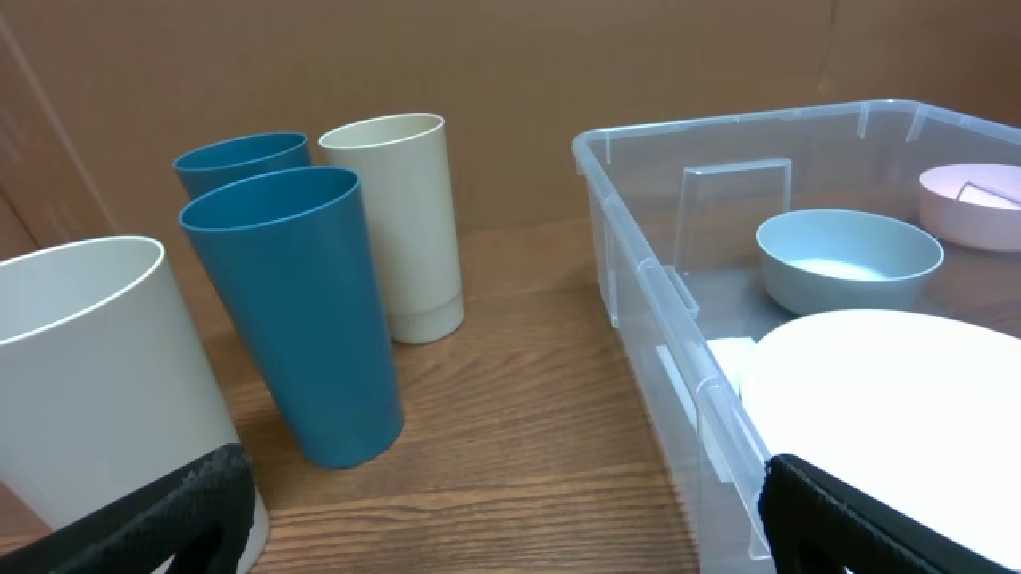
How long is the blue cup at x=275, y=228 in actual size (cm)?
roughly 17.9 cm
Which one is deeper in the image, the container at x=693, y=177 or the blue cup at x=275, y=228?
the container
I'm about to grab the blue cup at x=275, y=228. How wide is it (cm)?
roughly 7.3 cm
